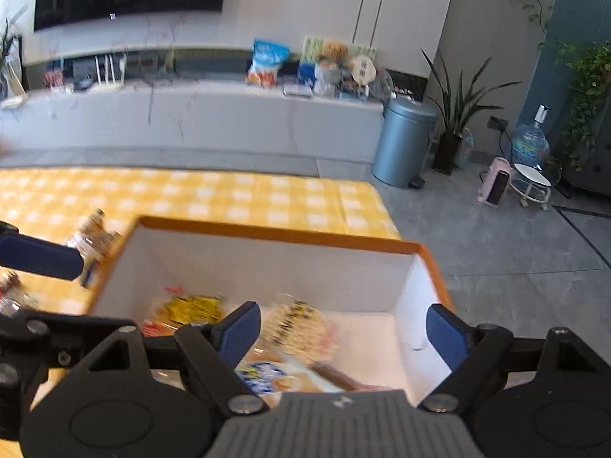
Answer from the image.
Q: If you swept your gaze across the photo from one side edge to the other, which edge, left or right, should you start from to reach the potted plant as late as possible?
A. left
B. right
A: A
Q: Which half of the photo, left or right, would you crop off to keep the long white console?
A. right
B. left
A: A
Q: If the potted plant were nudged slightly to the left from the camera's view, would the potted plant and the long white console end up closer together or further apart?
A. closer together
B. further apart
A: A
